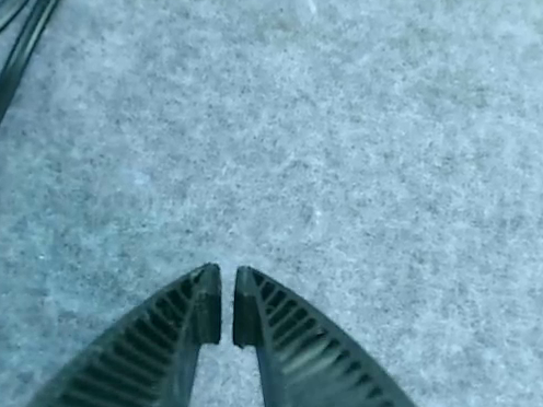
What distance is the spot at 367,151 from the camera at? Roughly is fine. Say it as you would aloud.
one hundred fifty-eight millimetres
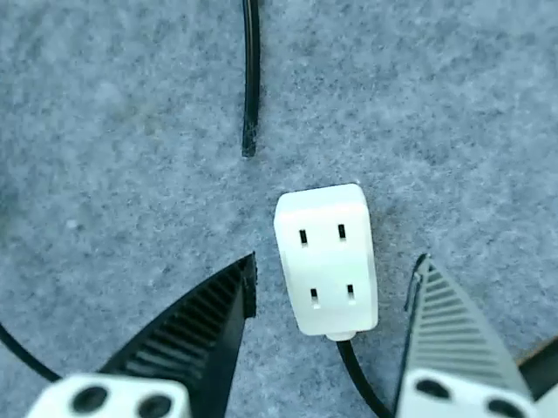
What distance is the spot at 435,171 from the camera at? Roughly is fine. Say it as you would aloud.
one hundred thirty-one millimetres
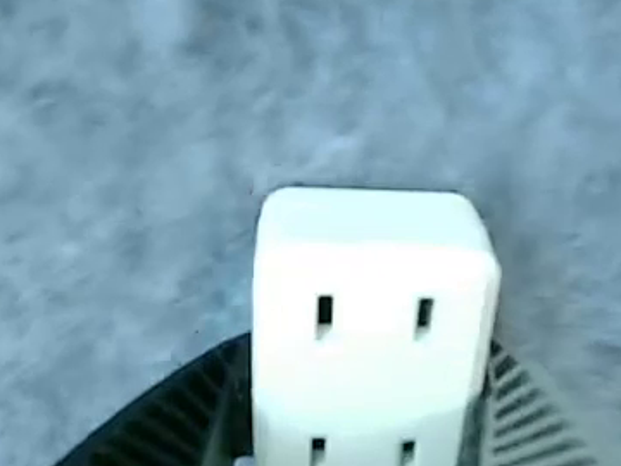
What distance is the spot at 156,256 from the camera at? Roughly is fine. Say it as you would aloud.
one hundred twenty-eight millimetres
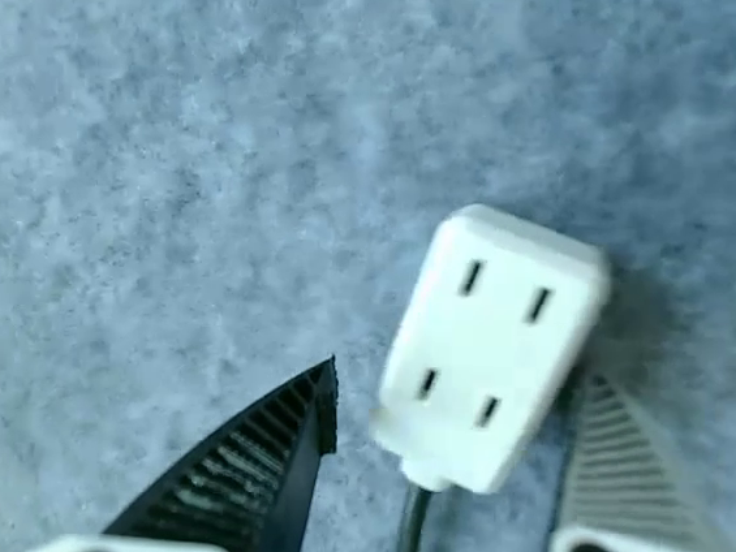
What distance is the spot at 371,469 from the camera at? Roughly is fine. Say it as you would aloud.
one hundred twenty-five millimetres
